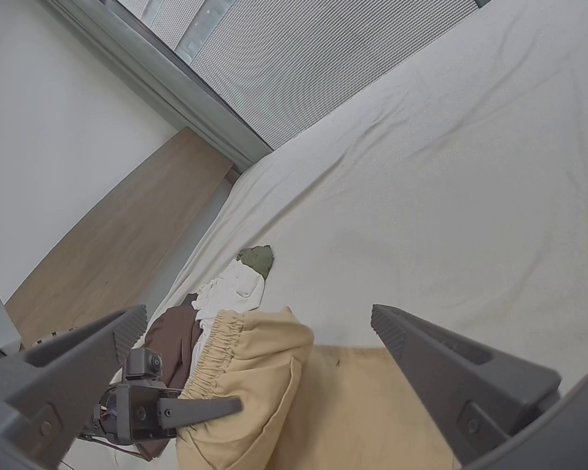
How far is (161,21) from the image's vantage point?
3.023ft

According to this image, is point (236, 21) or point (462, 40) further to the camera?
point (236, 21)

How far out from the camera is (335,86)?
1.062m

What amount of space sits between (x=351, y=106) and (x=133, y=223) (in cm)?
106.5

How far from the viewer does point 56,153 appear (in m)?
0.768

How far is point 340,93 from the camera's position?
3.554ft

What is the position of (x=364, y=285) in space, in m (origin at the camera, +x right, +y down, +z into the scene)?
(0.103, 0.074, 0.357)

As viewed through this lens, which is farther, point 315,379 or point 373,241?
point 373,241

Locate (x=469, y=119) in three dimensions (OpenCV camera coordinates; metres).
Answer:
(0.335, -0.197, 0.374)

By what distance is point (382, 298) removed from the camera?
32.1 centimetres

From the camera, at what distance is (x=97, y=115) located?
0.948m

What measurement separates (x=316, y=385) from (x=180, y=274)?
33.72 inches

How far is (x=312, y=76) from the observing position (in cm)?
104.9

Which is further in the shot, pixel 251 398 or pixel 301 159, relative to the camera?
pixel 301 159

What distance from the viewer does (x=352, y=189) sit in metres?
0.530

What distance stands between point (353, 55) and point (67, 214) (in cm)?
149.0

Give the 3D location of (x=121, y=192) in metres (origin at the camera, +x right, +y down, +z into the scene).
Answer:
(-0.790, -0.172, 0.938)

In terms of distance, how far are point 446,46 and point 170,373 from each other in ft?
3.918

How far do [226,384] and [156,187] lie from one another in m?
1.131

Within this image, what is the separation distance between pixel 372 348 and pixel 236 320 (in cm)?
16.3

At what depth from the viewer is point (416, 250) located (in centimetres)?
32.7

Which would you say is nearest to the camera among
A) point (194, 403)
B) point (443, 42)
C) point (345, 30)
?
point (194, 403)

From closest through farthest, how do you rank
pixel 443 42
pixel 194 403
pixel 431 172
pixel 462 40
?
pixel 194 403
pixel 431 172
pixel 462 40
pixel 443 42
